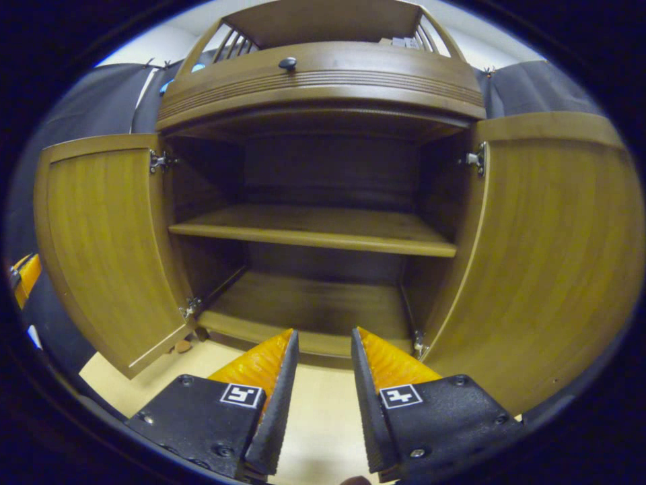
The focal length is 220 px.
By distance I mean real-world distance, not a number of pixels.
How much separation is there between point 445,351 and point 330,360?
30.8 cm

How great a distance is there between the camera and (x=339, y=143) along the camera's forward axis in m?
0.48

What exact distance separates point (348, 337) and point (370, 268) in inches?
10.22

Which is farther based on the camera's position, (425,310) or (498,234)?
(425,310)

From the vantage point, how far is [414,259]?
503 mm

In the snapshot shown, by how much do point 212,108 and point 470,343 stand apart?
21.23 inches

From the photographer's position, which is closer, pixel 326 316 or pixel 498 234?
pixel 498 234

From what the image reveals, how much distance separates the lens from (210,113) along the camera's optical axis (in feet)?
0.78

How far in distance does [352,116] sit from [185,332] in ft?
2.02

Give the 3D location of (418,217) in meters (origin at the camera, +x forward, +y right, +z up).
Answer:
(0.449, 0.215, 0.064)

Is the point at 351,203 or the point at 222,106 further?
the point at 351,203

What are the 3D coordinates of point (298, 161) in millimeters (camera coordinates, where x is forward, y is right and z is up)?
(509, -63, 235)

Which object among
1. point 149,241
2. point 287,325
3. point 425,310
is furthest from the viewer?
point 287,325

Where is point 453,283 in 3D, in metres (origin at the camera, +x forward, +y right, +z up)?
(0.268, 0.192, -0.067)

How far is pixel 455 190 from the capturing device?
27.8 cm

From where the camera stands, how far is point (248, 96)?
0.741ft

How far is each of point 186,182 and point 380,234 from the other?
0.39 m

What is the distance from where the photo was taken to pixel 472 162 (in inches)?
7.95

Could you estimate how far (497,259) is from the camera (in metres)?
0.18

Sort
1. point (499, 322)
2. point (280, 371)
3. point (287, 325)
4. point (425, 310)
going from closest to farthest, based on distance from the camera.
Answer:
1. point (280, 371)
2. point (499, 322)
3. point (425, 310)
4. point (287, 325)

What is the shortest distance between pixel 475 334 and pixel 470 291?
68 mm

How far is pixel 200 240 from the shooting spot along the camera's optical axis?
0.44 metres

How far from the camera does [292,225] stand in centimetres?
33.9
